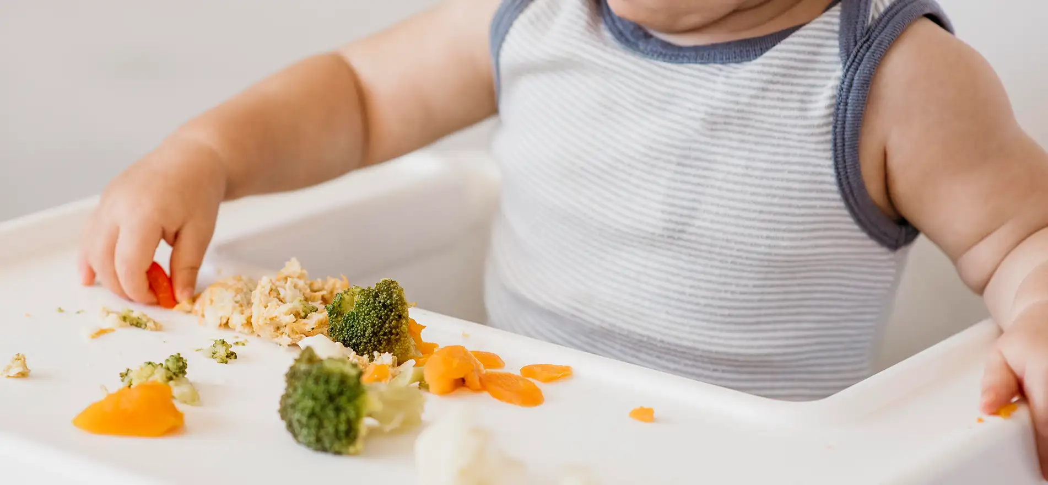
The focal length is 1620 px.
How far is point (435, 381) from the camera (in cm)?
72.5
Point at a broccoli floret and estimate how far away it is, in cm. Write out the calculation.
Pixel: (342, 403)
Opposite edges: (280, 398), (421, 411)
Apparent span = sqrt((421 - 280)^2 + (411 - 398)^2) = 142 px
Real span ≈ 5.8 cm
Depth = focal length * real span / apparent span = 1620 * 5.8 / 142 = 66.2 cm
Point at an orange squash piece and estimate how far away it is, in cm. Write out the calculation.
Pixel: (132, 413)
Opposite edges: (73, 420), (176, 408)
Apparent span = sqrt((176 - 73)^2 + (420 - 408)^2) = 104 px
Real span ≈ 4.4 cm
Depth = focal length * real span / apparent span = 1620 * 4.4 / 104 = 68.5 cm
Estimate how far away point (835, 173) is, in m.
0.929
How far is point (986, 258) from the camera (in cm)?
87.4
